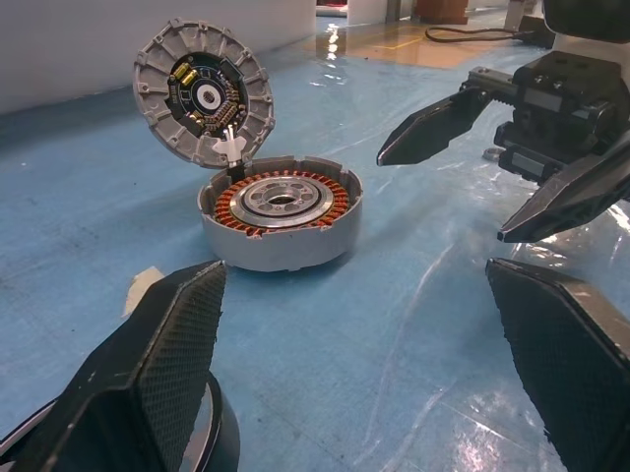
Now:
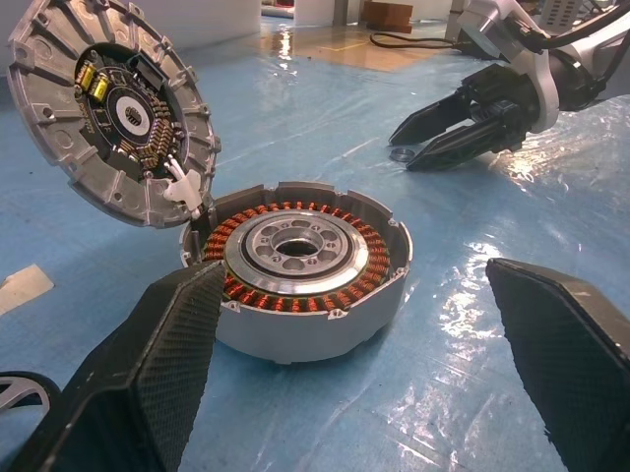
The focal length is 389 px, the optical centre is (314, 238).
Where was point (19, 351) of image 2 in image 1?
hidden
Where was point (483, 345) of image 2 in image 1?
hidden
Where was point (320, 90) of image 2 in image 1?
[378, 92]
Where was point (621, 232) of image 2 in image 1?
out of view
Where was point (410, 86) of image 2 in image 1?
hidden
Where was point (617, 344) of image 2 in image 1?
on the gripper
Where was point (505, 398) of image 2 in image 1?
hidden
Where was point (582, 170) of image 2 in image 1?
out of view
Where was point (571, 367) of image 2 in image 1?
on the gripper
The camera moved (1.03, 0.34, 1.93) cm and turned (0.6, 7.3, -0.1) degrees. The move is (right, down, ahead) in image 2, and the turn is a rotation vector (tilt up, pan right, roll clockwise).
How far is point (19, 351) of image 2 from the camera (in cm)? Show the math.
Match in image 1: hidden, so can't triangulate
Depth by eye ≈ 14.3 cm
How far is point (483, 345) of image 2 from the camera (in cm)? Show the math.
Match in image 1: hidden, so can't triangulate
Depth by eye ≈ 15.5 cm
